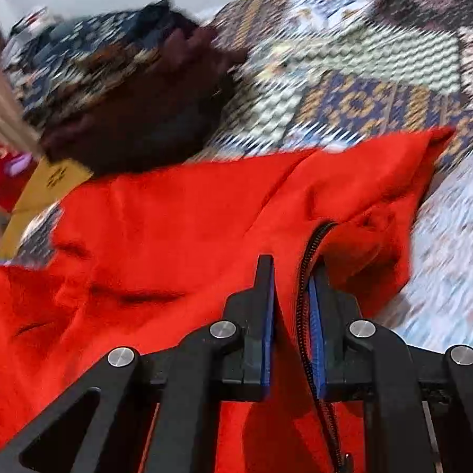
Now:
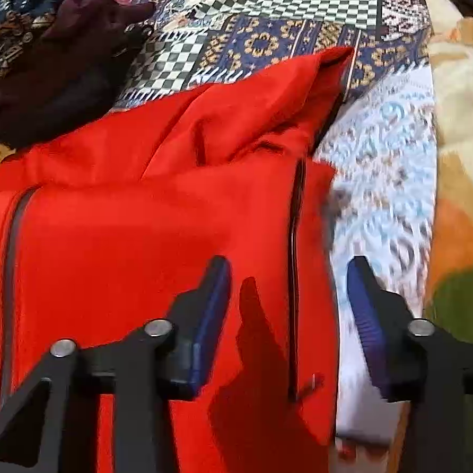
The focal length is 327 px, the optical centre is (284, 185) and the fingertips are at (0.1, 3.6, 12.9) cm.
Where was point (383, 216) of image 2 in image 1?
out of view
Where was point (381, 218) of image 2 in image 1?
out of view
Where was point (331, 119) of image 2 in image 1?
[428, 186]
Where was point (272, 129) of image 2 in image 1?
[381, 199]
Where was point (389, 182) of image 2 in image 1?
out of view
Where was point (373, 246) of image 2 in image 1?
out of view
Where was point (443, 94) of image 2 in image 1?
out of view
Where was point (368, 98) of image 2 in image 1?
[462, 170]
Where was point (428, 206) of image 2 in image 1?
out of view
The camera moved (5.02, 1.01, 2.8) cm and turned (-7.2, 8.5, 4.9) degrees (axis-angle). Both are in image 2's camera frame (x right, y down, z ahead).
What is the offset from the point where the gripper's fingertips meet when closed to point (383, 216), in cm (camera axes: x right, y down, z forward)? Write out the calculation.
In image 1: out of view, so can't triangulate
Estimated depth ≈ 15.5 cm
Right of the camera ≈ 4.9 cm
Down from the camera ≈ 1.5 cm
From the fingertips = (right, down, depth) − fingertips = (4.9, 1.5, 15.5) − (0.1, 3.6, 12.9) = (4.8, -2.1, 2.6) cm
Between the fingers? no
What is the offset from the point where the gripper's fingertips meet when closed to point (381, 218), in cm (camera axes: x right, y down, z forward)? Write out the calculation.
In image 1: out of view, so can't triangulate
Estimated depth ≈ 15.4 cm
Right of the camera = (x − centre x) × depth / focal length = (381 − 284) × 15.4 / 327 = 4.6 cm
Down from the camera = (y − centre y) × depth / focal length = (218 − 185) × 15.4 / 327 = 1.6 cm
From the fingertips = (right, down, depth) − fingertips = (4.6, 1.6, 15.4) − (0.1, 3.6, 12.9) = (4.5, -2.0, 2.5) cm
Between the fingers? no
